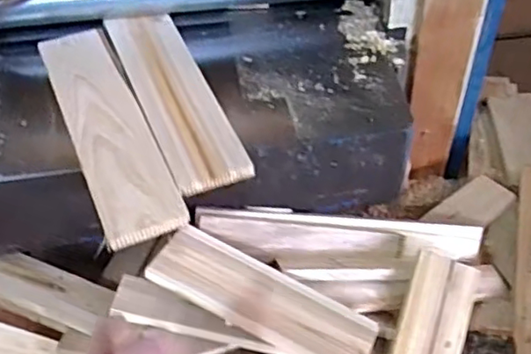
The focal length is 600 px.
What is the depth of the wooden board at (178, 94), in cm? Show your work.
Endpoints: (139, 16), (220, 187)
Real size: about 21.5 cm
Size in the image = sqrt((220 - 139)^2 + (187 - 16)^2) = 189 px
Depth = focal length * real size / size in the image = 600 * 21.5 / 189 = 68.3 cm
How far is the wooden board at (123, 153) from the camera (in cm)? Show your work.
Endpoints: (79, 32), (152, 239)
Real size: about 23.8 cm
Size in the image = sqrt((152 - 79)^2 + (239 - 32)^2) = 219 px
Depth = focal length * real size / size in the image = 600 * 23.8 / 219 = 65.2 cm
